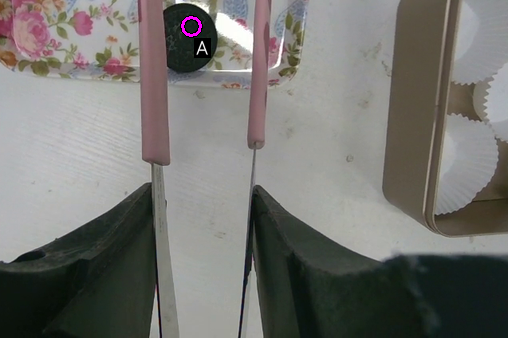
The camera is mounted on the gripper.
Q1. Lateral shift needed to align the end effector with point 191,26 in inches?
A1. left: 0.5

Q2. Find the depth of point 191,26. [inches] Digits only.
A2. 9.3

